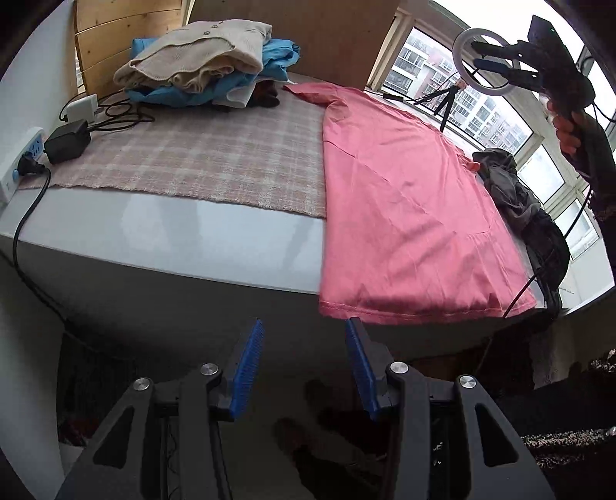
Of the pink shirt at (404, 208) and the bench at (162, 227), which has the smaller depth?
the bench
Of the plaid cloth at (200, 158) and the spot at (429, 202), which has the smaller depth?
the plaid cloth at (200, 158)
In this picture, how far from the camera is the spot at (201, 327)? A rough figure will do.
about 18cm
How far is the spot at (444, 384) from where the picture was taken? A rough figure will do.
about 7cm
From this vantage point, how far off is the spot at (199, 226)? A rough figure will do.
about 19cm
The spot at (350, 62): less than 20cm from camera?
no
